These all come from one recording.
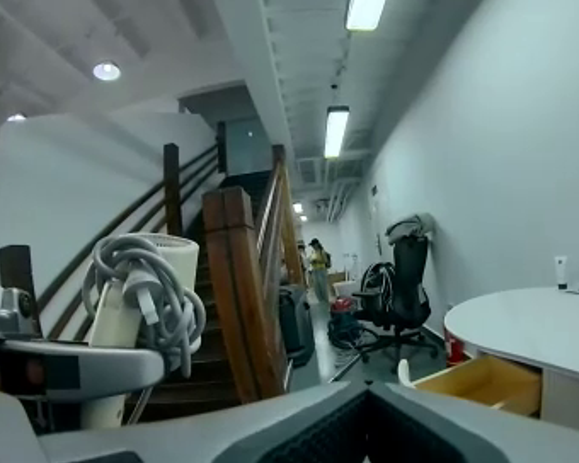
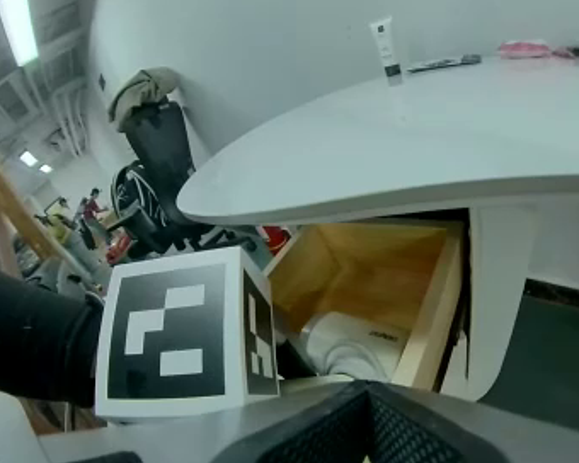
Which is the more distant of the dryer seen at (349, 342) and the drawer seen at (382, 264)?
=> the drawer
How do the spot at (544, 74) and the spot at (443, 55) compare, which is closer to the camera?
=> the spot at (544, 74)
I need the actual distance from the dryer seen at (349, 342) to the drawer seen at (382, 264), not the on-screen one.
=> around 15.8 cm
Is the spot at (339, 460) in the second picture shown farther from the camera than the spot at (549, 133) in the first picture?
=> nope
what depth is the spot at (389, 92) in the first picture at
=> around 219.2 cm
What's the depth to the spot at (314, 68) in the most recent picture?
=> around 70.8 cm
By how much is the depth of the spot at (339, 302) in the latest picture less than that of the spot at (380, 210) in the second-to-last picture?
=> 261.4 cm
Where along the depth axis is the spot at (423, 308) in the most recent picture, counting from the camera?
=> around 18.0 cm
